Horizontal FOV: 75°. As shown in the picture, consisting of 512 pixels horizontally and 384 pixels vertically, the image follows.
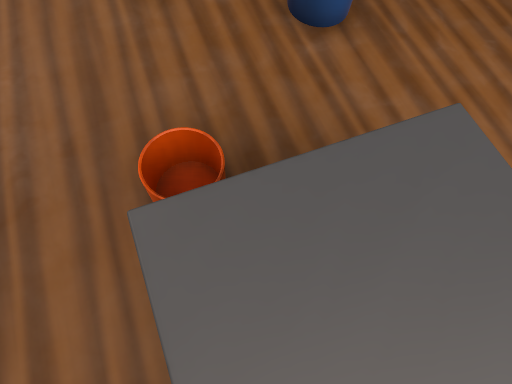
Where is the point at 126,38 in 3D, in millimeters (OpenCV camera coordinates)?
(-170, -201, 440)

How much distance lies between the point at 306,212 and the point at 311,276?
3.6 centimetres

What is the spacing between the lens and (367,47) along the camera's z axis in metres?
0.459

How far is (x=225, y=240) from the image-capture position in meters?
0.181

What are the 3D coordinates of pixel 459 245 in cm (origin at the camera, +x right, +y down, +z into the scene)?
(11.4, 3.0, 18.7)

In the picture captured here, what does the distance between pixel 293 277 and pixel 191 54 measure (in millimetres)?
358

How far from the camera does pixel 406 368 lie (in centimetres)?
16.0

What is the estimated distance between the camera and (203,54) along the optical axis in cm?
43.6

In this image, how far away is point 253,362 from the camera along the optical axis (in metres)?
0.157

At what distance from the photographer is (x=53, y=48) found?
42.6 cm

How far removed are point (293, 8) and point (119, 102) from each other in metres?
0.269

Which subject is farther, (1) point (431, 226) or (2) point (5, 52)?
(2) point (5, 52)

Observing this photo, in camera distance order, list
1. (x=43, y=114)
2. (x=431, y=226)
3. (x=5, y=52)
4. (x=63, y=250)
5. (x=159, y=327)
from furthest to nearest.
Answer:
(x=5, y=52)
(x=43, y=114)
(x=63, y=250)
(x=431, y=226)
(x=159, y=327)

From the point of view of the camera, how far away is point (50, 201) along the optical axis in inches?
13.45

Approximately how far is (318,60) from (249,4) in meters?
0.137

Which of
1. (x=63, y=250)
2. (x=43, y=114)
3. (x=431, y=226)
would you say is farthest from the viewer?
(x=43, y=114)

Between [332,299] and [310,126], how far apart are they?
0.867 feet

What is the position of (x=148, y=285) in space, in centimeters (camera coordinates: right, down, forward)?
(-5.4, 4.7, 16.9)

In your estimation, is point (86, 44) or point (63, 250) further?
point (86, 44)

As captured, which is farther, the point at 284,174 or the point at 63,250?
the point at 63,250

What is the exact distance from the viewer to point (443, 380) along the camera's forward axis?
159mm

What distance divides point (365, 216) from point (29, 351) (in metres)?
0.298

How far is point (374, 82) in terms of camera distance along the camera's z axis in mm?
433
